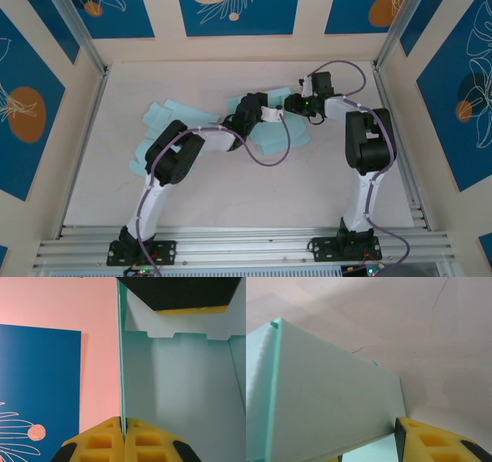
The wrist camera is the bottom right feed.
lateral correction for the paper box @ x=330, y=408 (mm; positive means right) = -16
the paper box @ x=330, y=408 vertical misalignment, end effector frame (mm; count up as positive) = +32
